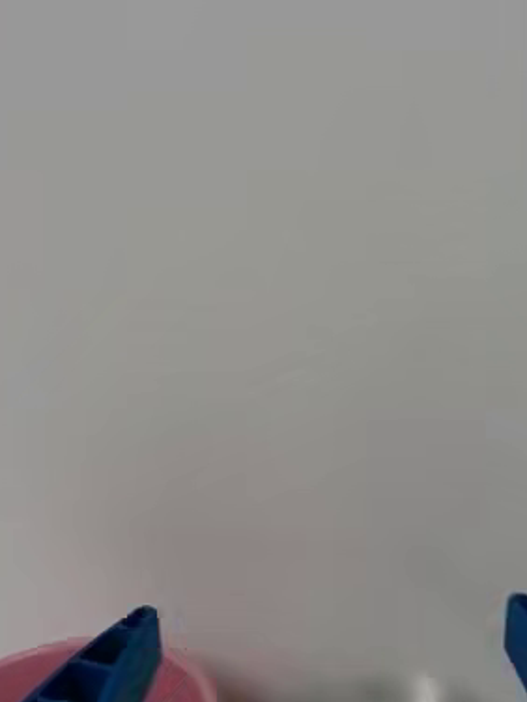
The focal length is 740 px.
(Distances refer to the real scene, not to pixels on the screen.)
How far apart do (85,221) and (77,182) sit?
0.013 meters

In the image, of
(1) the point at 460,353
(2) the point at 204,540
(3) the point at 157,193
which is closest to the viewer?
(1) the point at 460,353

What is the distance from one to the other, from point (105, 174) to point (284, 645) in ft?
0.603

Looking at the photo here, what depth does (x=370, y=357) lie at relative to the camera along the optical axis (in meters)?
0.211

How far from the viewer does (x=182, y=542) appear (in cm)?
29.4

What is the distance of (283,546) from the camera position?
0.259 meters

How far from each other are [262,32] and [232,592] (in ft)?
0.650

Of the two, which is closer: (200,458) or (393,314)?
(393,314)

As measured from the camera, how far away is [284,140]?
20.7 centimetres

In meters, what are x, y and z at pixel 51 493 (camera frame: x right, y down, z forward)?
(-0.096, 0.066, 0.340)

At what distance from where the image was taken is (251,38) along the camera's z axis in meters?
0.204

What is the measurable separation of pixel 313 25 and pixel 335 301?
7.2 cm

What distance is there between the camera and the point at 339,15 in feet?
0.617

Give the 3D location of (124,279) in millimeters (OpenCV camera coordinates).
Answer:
(-48, -24, 262)

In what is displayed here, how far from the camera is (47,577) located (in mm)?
371

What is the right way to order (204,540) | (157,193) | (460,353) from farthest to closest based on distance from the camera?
(204,540) > (157,193) > (460,353)

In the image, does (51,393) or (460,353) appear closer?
(460,353)

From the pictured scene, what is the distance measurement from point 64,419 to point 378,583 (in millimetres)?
150

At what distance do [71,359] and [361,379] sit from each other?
0.428 ft

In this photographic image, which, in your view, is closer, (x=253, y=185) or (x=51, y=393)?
(x=253, y=185)

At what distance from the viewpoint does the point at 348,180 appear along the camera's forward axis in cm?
19.9

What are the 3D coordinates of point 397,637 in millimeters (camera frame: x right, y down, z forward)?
(45, 98, 241)

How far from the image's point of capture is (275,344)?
23.1 cm
